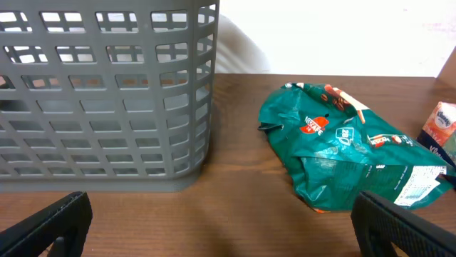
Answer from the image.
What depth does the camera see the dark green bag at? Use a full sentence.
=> The estimated depth of the dark green bag from the camera is 23.5 centimeters.
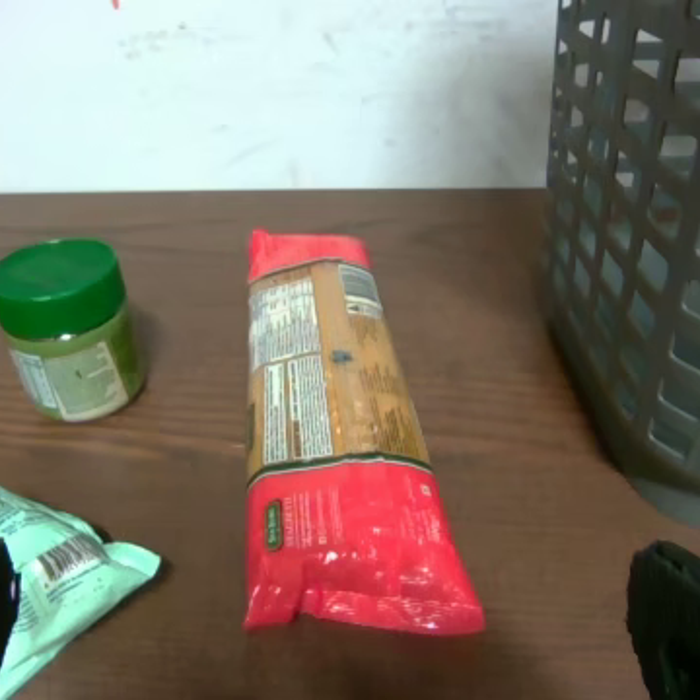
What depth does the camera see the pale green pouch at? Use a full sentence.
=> The estimated depth of the pale green pouch from the camera is 24.0 centimeters.
